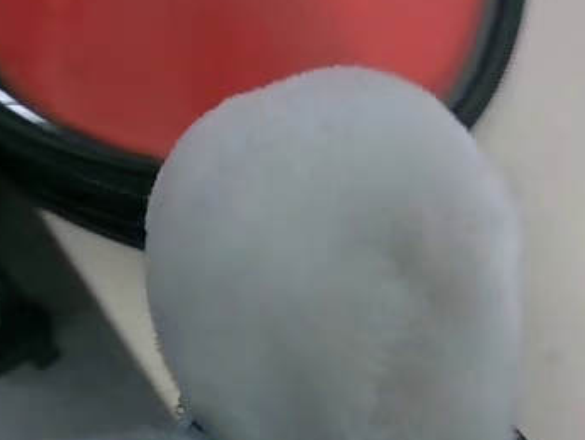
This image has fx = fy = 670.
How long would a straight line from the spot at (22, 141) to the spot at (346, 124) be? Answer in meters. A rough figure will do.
~0.11 meters.
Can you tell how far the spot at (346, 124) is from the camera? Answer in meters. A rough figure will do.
~0.07 meters.
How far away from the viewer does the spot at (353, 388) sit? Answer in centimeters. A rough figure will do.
~6 centimeters.
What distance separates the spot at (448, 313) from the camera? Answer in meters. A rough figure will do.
~0.06 meters.
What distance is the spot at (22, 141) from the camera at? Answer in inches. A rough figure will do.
~6 inches.
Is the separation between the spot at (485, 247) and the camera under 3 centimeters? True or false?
False.
